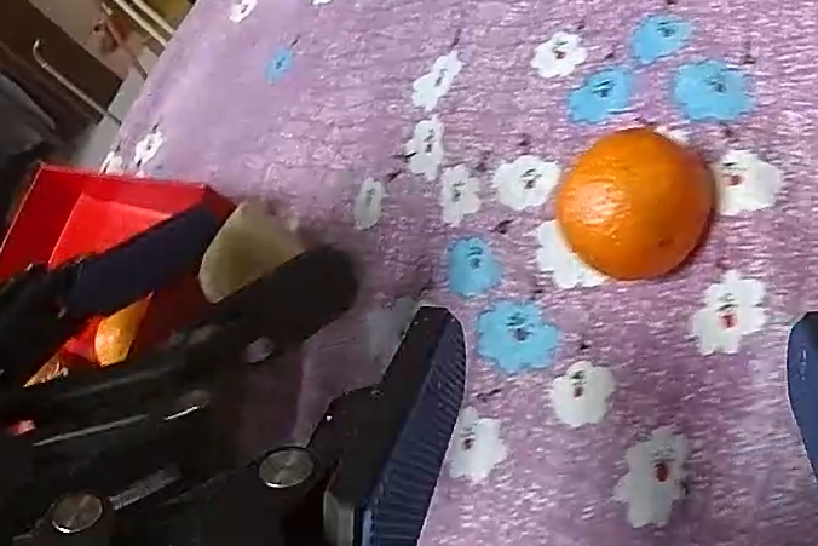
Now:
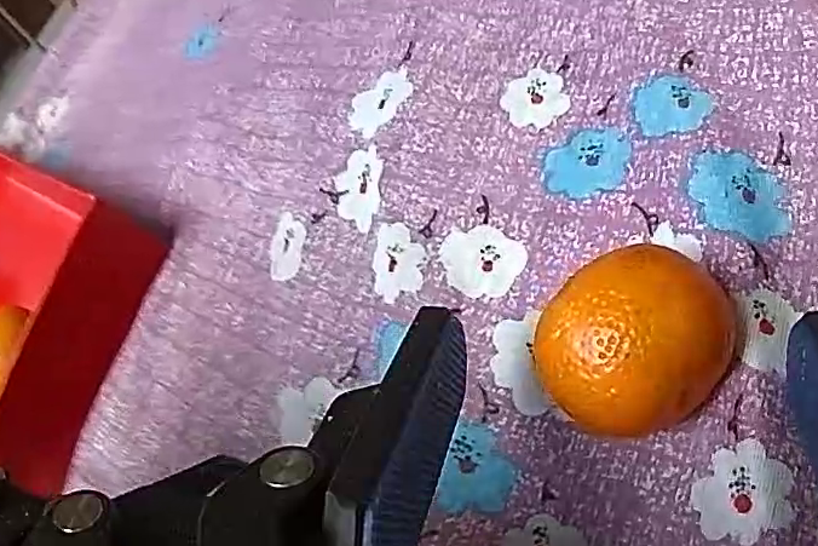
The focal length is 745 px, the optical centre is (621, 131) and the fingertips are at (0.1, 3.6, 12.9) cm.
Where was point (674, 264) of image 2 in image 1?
[665, 143]
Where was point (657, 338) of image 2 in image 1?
[650, 193]
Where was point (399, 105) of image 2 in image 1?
[453, 79]
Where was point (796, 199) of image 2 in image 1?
[759, 87]
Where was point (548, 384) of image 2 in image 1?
[576, 246]
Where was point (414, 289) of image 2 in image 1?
[474, 211]
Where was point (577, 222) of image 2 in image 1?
[596, 138]
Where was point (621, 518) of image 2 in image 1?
[639, 354]
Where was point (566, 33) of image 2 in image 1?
[580, 2]
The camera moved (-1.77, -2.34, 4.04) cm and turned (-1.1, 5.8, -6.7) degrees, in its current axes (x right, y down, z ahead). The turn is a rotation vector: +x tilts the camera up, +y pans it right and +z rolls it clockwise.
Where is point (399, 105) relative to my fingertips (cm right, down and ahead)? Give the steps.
Same point in image 1: (453, 79)
Lens distortion: small
Corrected for the turn = (453, 79) rotated by (1.1, -5.8, 6.7) degrees = (380, 39)
Parallax in y = 39 - 105 = -66 px
Pixels from centre = 39 - 131 = -92 px
Depth = (focal length · move down - pixels from centre · move ahead) / parallax = (745 · (-2.34) - (-92) · 4.04) / (-66) = (-1743.3 - (-371.68)) / (-66) = -1371.62 / (-66) = 20.8 cm
Right of the camera ≈ -6.4 cm
Down from the camera ≈ -0.7 cm
From the fingertips = (right, down, depth) - fingertips = (-6.4, -0.7, 20.8) - (0.1, 3.6, 12.9) = (-6.5, -4.3, 7.9) cm
Between the fingers? no
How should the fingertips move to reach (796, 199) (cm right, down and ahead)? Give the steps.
Same point in image 1: (759, 87)
Lens distortion: small
Corrected for the turn = (759, 87) rotated by (1.1, -5.8, 6.7) degrees = (687, 85)
Parallax in y = 85 - 199 = -114 px
Pixels from centre = 85 - 131 = -46 px
Depth = (focal length · move down - pixels from centre · move ahead) / parallax = (745 · (-2.34) - (-46) · 4.04) / (-114) = (-1743.3 - (-185.84)) / (-114) = -1557.46 / (-114) = 13.7 cm
Right of the camera = (x - centre x) · depth / focal length = (796 - 621) · 13.7 / 745 = 3.2 cm
Down from the camera = (y - centre y) · depth / focal length = (199 - 131) · 13.7 / 745 = 1.3 cm
From the fingertips = (right, down, depth) - fingertips = (3.2, 1.3, 13.7) - (0.1, 3.6, 12.9) = (3.1, -2.3, 0.8) cm
Between the fingers? no
